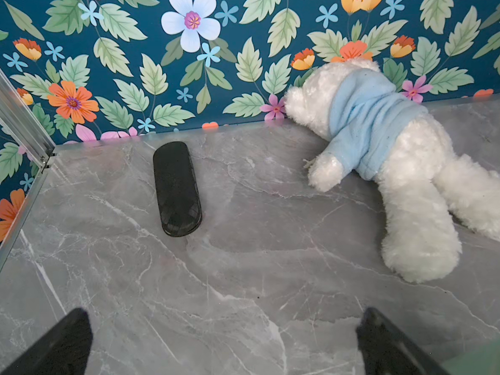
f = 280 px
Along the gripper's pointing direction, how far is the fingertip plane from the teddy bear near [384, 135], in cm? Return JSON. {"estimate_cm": 25.6}
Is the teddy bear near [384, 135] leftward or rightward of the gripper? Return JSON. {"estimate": "right"}
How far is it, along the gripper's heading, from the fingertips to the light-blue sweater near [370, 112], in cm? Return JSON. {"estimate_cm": 28.5}
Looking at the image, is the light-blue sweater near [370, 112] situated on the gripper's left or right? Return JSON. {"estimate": "right"}
